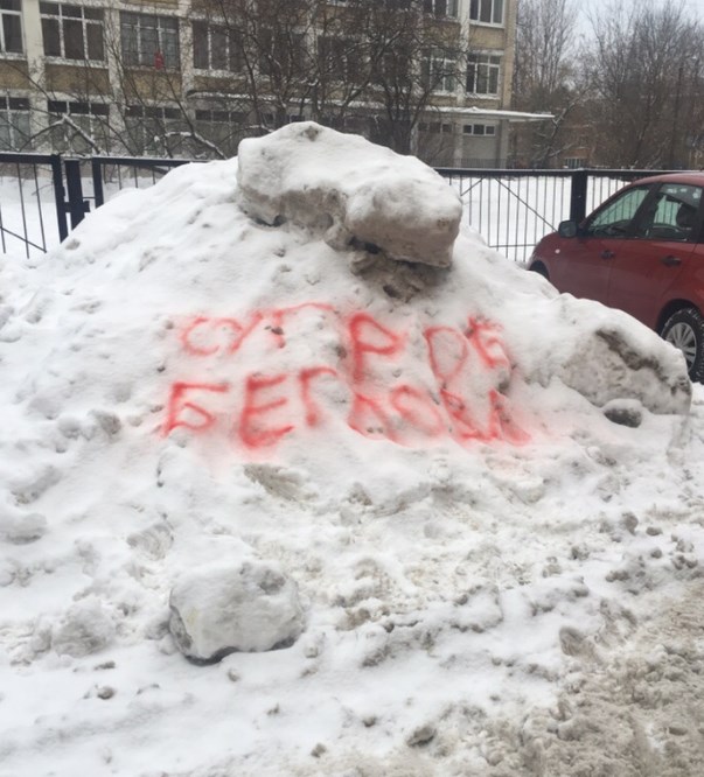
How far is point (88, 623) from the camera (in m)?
2.969
